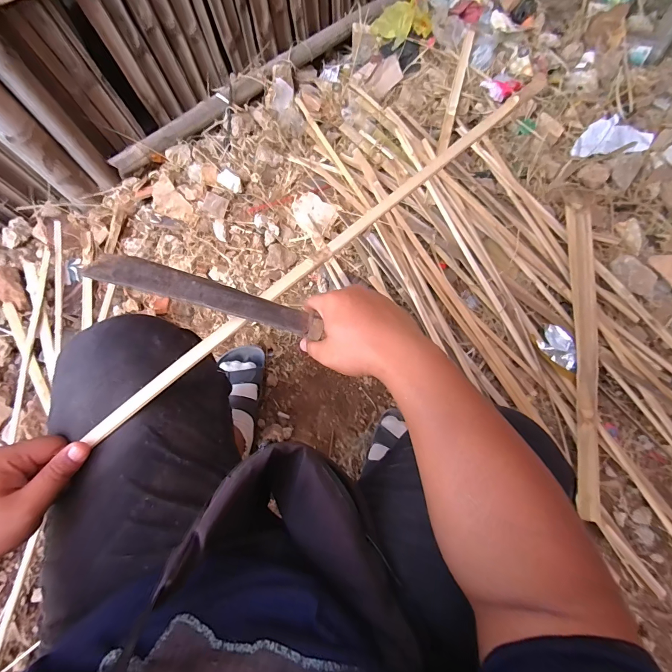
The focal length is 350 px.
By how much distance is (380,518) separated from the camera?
1.174 ft

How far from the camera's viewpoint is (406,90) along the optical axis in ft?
3.07

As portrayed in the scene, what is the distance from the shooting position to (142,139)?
80.8 centimetres

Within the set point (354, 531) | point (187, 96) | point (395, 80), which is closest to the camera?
point (354, 531)

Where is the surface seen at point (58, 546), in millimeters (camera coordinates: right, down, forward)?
(-262, 198, 331)

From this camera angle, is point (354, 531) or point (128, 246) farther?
point (128, 246)

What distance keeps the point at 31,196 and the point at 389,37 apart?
3.226ft

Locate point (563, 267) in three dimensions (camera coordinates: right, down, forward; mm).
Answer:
(492, -148, 759)

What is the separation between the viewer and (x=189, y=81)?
0.81 meters

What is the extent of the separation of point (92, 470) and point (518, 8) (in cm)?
143.1

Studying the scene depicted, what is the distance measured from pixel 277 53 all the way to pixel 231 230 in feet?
1.60

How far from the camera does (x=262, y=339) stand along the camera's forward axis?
0.81 metres

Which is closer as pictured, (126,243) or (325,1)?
(126,243)

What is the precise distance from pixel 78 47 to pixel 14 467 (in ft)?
2.52

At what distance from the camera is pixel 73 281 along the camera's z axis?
0.77 meters

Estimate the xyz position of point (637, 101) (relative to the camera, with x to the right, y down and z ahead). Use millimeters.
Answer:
(778, -604, 903)

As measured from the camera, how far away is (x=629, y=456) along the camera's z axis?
72.9cm

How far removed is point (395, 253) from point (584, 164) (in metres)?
0.53

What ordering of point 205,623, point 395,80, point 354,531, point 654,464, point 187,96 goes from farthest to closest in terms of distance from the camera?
1. point 395,80
2. point 187,96
3. point 654,464
4. point 354,531
5. point 205,623

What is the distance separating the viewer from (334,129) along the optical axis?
3.032 ft

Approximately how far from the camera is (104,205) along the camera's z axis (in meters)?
0.82

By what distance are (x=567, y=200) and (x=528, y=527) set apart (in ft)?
2.59

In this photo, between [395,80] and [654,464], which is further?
[395,80]
